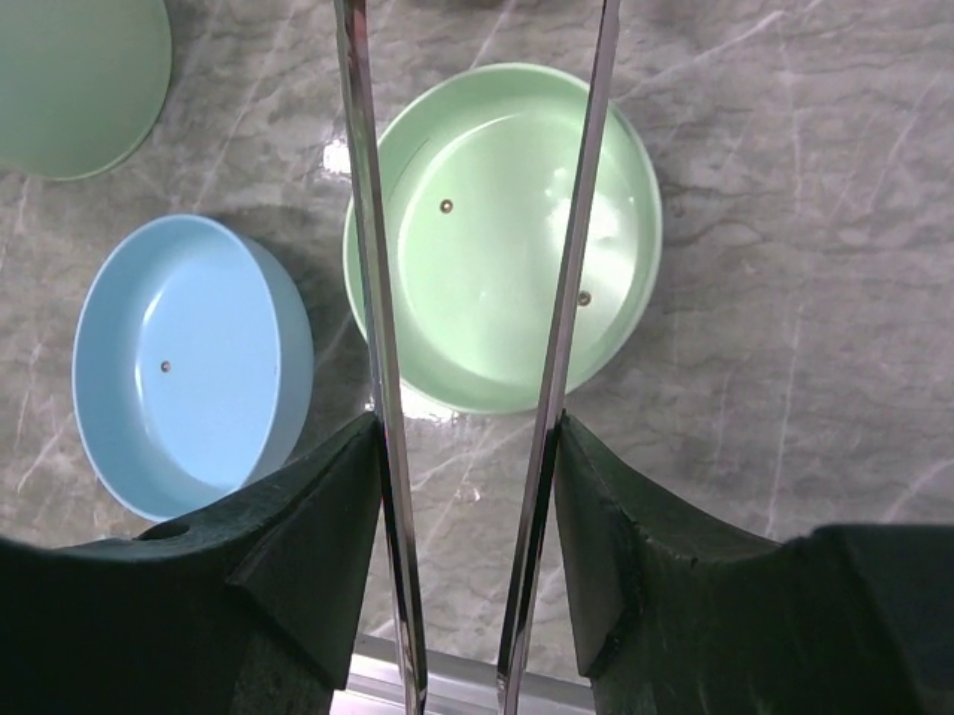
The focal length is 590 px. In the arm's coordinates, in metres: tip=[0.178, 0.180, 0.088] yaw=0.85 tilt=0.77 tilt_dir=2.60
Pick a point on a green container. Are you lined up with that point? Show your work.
Green container: pixel (84, 63)
Where the gripper would land if lowered vertically: (501, 390)
Offset right in the picture ≈ -0.142 m
Offset up in the picture ≈ 0.112 m
Picture right, in the arm's axes = (cos(yaw), sin(yaw)) = (cos(0.85), sin(0.85)) = (0.660, 0.751)
Picture up, in the arm's axes = (-sin(yaw), cos(yaw)) = (-0.751, 0.660)
Move = offset right × picture right + offset up × picture up = -0.142 × (0.660, 0.751) + 0.112 × (-0.751, 0.660) = (-0.178, -0.033) m
New position = tip + move = (0.178, 0.180) + (-0.178, -0.033) = (0.000, 0.147) m
Length of the move = √((-0.178)² + (-0.033)²) = 0.181 m
Lined up (within 0.02 m)? 0.181 ≥ 0.02, so no
